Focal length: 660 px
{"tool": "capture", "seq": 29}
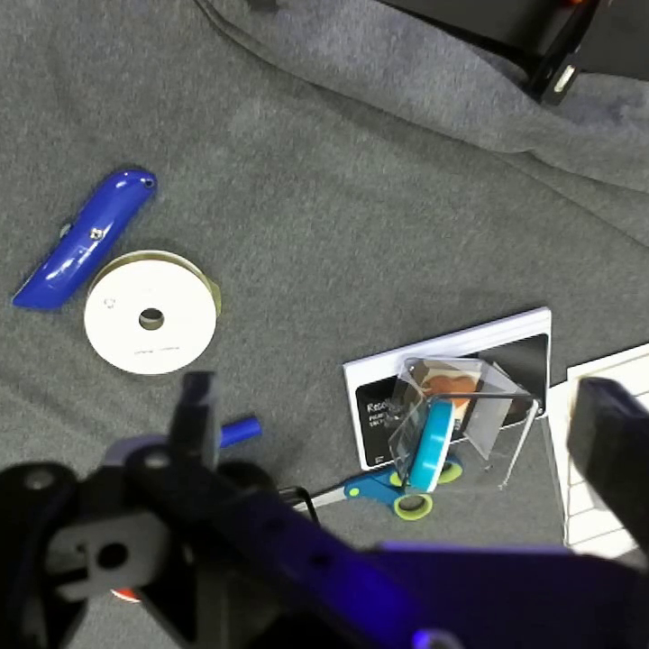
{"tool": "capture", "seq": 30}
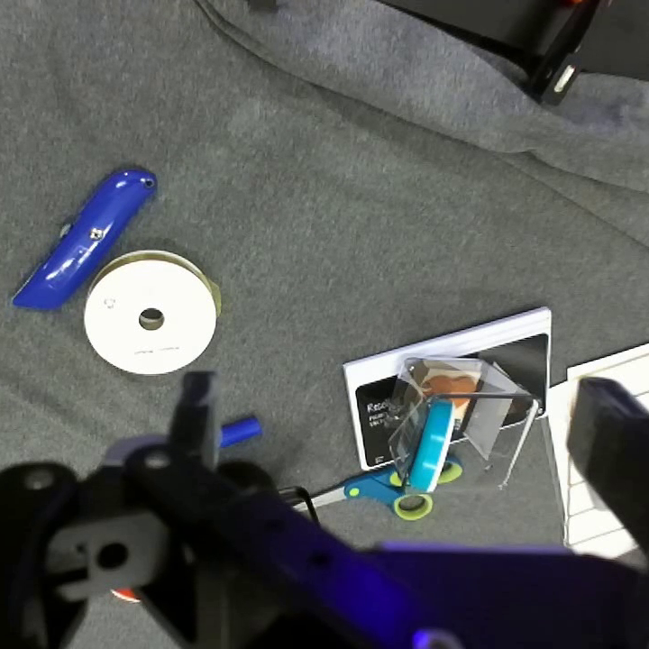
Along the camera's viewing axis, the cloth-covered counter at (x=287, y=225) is 526 millimeters out.
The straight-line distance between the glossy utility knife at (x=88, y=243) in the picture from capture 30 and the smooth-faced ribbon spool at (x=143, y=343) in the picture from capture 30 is 92 millimeters.
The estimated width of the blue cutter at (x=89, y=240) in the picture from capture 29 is 33 millimeters.
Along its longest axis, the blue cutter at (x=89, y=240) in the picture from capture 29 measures 136 millimeters.
